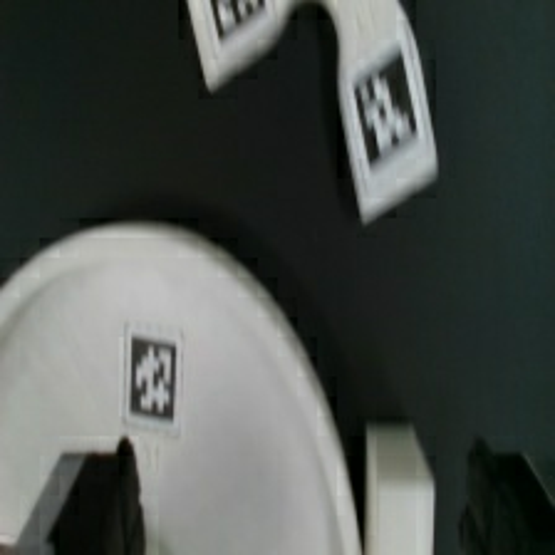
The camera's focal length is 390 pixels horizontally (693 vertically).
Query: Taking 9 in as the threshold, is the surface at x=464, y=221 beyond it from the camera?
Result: No
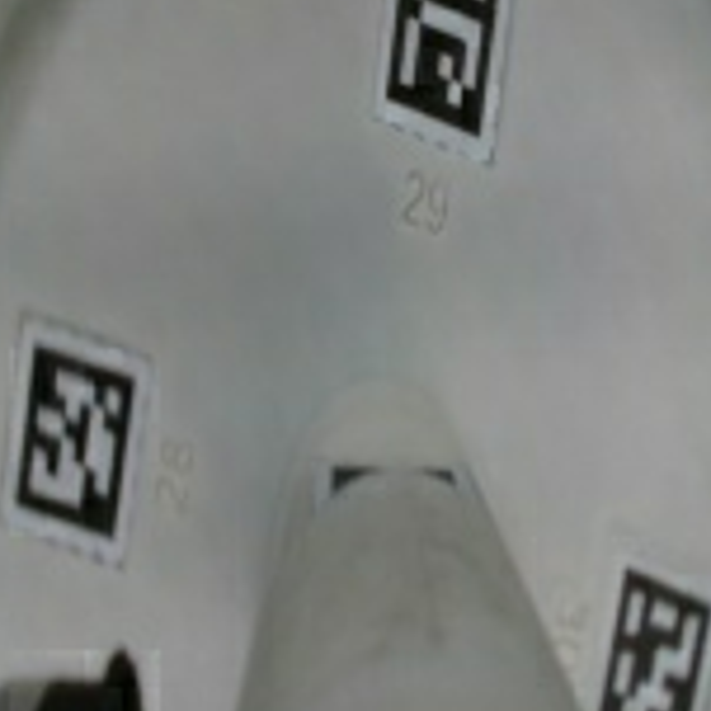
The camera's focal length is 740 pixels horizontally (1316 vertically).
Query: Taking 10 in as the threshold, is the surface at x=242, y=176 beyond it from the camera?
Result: No
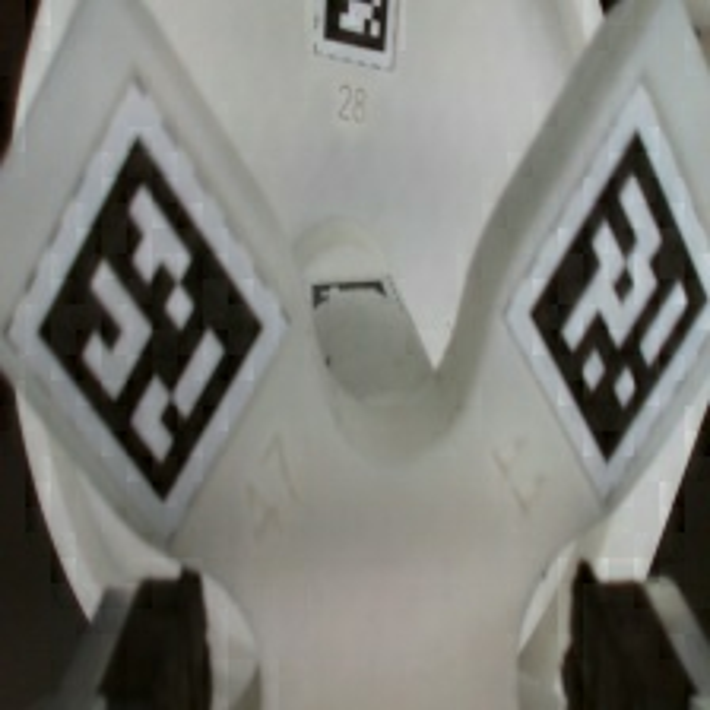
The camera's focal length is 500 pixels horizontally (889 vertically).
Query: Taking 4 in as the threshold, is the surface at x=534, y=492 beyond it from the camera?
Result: No
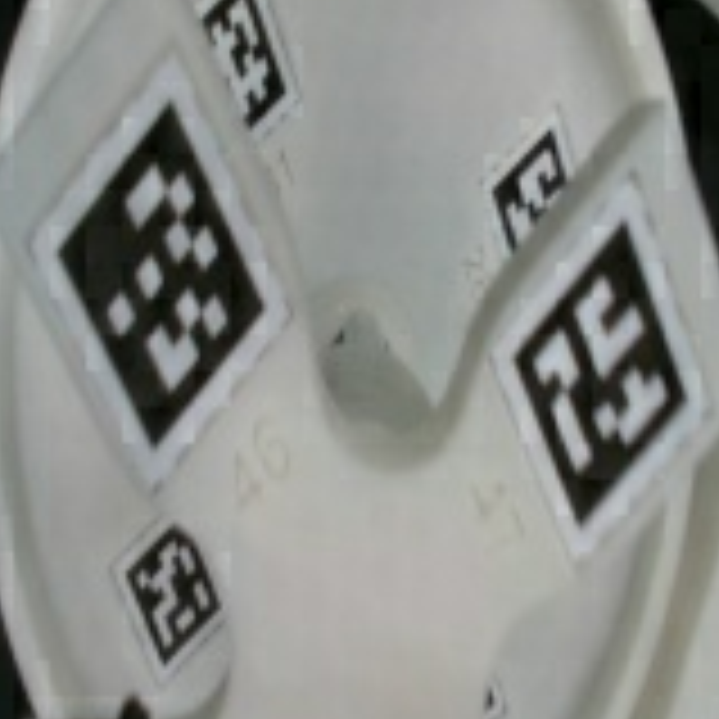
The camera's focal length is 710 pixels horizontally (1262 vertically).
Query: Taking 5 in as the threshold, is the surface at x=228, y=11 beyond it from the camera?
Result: Yes
